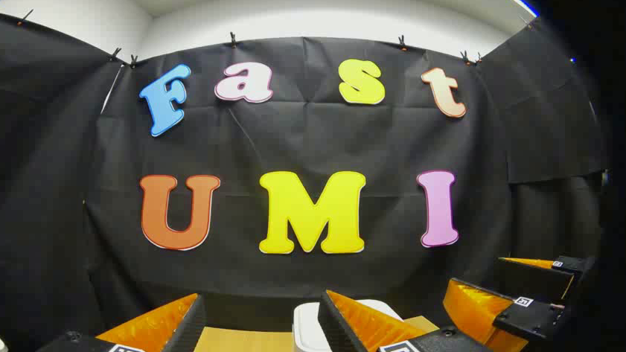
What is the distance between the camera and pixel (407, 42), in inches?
About 40.0 in.
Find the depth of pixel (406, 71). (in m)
I'd estimate 0.969 m.
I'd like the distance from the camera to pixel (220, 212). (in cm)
That's 69.5 cm.
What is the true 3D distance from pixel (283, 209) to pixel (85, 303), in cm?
Close to 83.4 cm.
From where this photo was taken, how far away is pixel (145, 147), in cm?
Looks like 72.6 cm.
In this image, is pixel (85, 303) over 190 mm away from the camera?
yep
